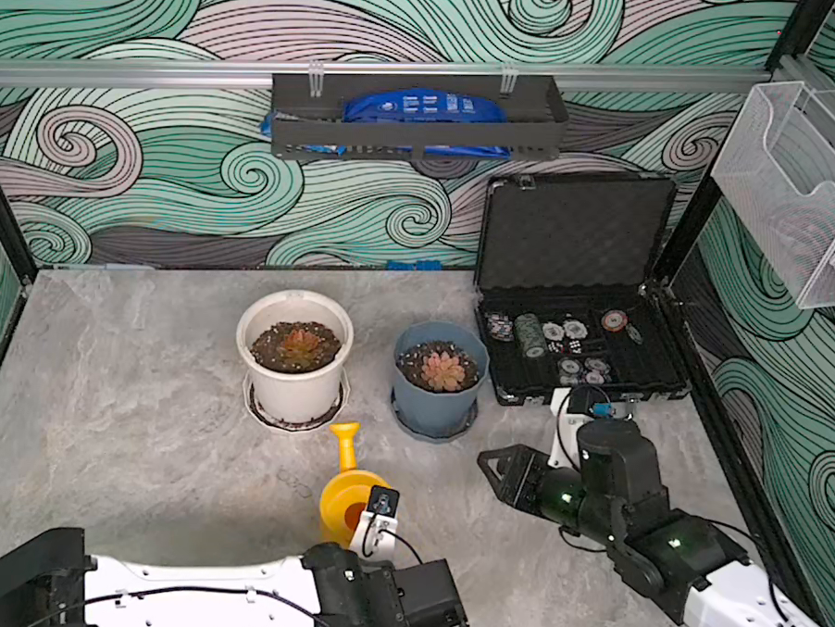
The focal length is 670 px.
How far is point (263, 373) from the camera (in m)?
0.916
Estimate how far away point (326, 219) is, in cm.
120.1
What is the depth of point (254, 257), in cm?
125.4
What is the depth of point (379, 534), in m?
0.684
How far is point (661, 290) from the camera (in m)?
1.265
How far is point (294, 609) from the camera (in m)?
0.503
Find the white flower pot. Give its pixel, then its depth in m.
(295, 346), 0.980 m
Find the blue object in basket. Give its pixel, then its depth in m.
(408, 106), 0.944 m
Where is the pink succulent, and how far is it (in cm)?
(435, 365), 96.5 cm
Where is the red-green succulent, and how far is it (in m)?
(296, 347), 0.980 m
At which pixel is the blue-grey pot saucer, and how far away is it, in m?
(471, 420), 1.021 m
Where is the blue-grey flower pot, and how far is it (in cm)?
(430, 415), 98.2 cm
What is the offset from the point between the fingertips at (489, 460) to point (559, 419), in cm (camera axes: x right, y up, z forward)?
5.4, 6.3, -9.0
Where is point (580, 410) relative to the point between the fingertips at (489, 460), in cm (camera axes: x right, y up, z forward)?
7.4, 7.3, -9.6
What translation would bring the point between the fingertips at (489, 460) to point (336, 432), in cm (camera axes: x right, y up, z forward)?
-18.4, 2.4, 7.0
